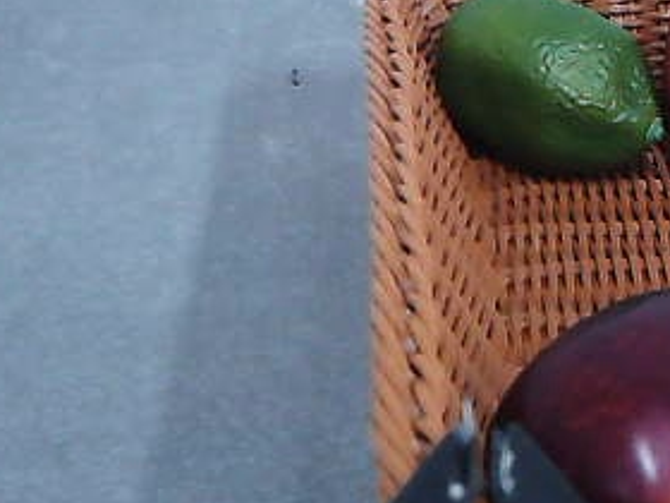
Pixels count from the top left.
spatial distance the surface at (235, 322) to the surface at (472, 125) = 4.1 in.
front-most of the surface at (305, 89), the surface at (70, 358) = The surface at (70, 358).
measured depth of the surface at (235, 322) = 13.2 in.
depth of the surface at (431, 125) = 12.9 in.
